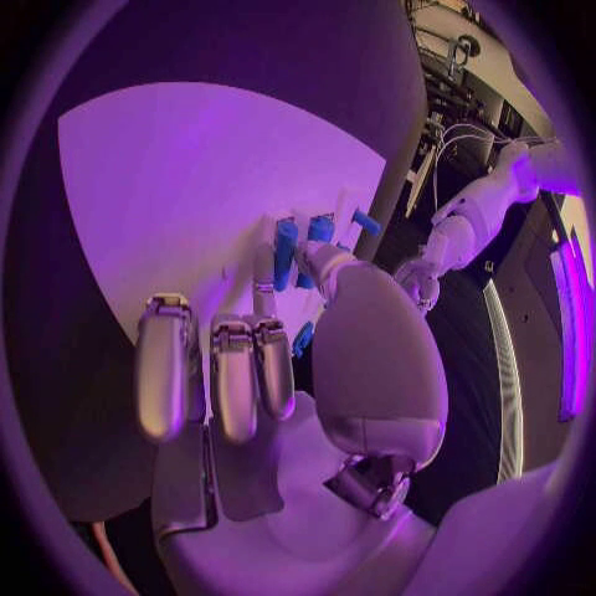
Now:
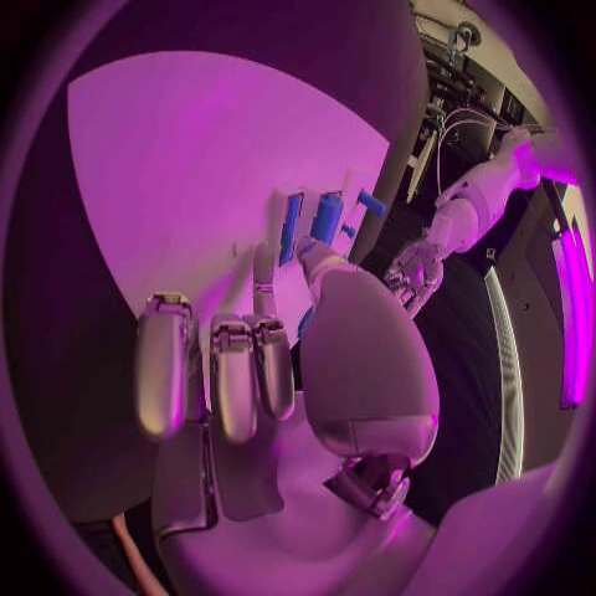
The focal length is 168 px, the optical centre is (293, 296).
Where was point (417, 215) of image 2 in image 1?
[416, 230]
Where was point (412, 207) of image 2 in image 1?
[411, 222]
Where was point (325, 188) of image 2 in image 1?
[317, 210]
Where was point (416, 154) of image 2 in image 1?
[415, 169]
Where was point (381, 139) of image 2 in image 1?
[378, 157]
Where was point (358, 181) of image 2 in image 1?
[352, 201]
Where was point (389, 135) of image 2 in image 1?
[385, 153]
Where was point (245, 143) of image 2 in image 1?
[231, 171]
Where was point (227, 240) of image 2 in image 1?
[216, 265]
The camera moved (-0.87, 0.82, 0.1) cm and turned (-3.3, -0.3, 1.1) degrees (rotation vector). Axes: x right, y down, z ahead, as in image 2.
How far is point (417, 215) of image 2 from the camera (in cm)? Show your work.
Same point in image 1: (416, 230)
Lens distortion: too large to triangulate
Estimated depth ≈ 142.8 cm
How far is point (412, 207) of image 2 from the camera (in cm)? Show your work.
Same point in image 1: (411, 222)
Lens distortion: too large to triangulate
Estimated depth ≈ 145.1 cm
